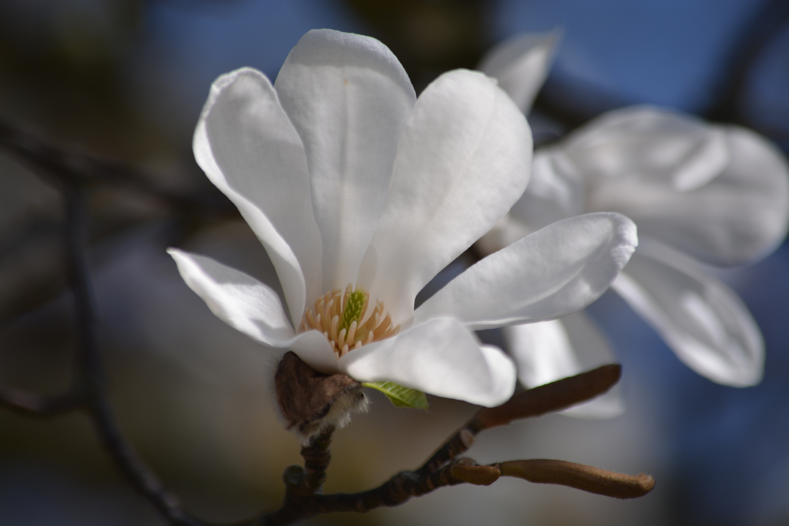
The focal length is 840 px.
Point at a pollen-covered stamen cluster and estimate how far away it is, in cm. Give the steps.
Position in the image: (348, 320)
Endpoints: (304, 314), (399, 327)
Size in the image = sqrt((399 - 304)^2 + (327 - 314)^2) = 96 px
Physical size ≈ 1.9 cm
Depth = focal length * physical size / size in the image = 840 * 1.9 / 96 = 16.6 cm
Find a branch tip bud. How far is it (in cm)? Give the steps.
Position in the image: (580, 476)
Endpoints: (498, 465), (652, 487)
Size in the image = sqrt((652 - 498)^2 + (487 - 465)^2) = 156 px
Physical size ≈ 2.5 cm
Depth = focal length * physical size / size in the image = 840 * 2.5 / 156 = 13.5 cm
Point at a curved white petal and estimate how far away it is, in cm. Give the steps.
Position in the image: (346, 136)
Endpoints: (343, 34), (350, 282)
Size in the image = sqrt((350 - 343)^2 + (282 - 34)^2) = 248 px
Physical size ≈ 4.7 cm
Depth = focal length * physical size / size in the image = 840 * 4.7 / 248 = 15.9 cm
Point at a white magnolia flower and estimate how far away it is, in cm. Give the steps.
Position in the image: (385, 219)
Endpoints: (205, 112), (555, 317)
Size in the image = sqrt((555 - 205)^2 + (317 - 112)^2) = 406 px
Physical size ≈ 7.4 cm
Depth = focal length * physical size / size in the image = 840 * 7.4 / 406 = 15.3 cm
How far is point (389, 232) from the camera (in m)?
0.16
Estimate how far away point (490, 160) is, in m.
0.15
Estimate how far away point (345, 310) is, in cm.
16.0
